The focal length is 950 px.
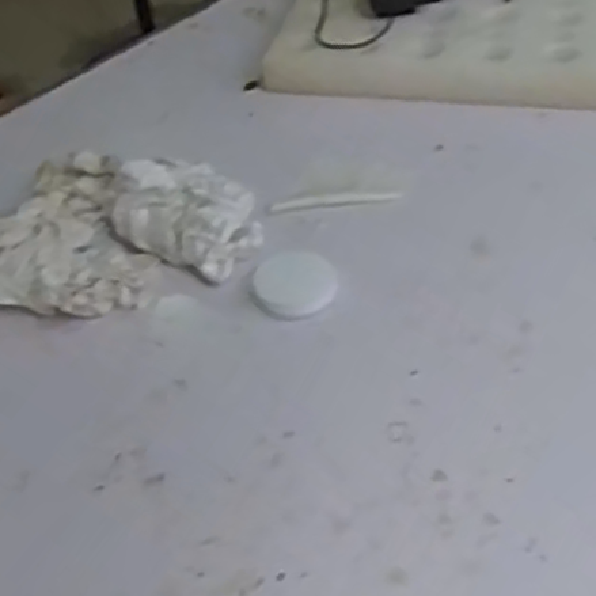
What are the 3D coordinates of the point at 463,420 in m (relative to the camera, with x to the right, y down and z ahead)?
(0.104, 0.076, 0.599)

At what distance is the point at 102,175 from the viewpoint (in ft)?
2.533

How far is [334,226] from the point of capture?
2.469 feet

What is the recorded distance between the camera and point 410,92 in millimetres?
871

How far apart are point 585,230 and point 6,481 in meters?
0.450

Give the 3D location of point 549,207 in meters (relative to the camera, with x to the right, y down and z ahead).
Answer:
(0.199, -0.072, 0.743)

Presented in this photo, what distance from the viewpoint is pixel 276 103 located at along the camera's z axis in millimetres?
899

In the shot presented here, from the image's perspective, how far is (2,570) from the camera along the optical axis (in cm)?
56.5

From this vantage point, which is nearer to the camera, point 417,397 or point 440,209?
point 417,397

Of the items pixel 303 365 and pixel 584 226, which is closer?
pixel 303 365

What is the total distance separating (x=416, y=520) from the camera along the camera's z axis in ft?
1.814

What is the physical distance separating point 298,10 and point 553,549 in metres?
0.617

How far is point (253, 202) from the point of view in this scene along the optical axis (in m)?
0.772

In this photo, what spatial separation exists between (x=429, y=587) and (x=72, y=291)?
33.1cm

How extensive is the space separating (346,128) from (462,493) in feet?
1.326

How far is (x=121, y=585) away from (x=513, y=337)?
0.299 m

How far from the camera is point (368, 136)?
0.845 metres

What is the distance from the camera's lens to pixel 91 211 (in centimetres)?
77.3

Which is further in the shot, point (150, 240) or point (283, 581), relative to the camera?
point (150, 240)

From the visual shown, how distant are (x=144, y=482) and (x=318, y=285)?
0.633 feet

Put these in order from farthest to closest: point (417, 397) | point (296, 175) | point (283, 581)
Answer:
point (296, 175), point (417, 397), point (283, 581)

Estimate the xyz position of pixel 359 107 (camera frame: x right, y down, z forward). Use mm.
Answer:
(57, -178, 877)

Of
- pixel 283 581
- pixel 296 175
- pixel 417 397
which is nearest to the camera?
pixel 283 581
